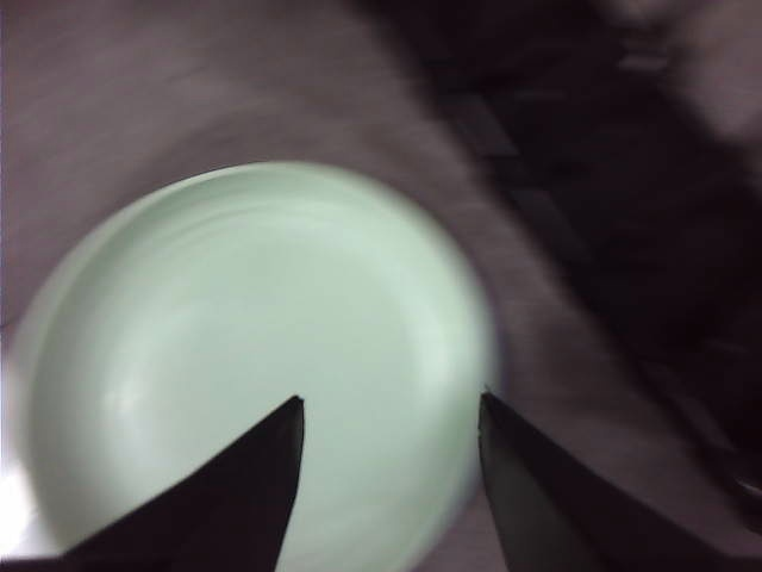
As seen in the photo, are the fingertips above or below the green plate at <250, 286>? In the photo, the fingertips are below the green plate at <250, 286>.
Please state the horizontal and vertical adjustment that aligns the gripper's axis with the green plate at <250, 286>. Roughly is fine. You'd move 7 centimetres left and 3 centimetres down.
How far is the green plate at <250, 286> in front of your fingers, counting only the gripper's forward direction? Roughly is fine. Still 15 centimetres.
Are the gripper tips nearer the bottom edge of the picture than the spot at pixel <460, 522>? No.
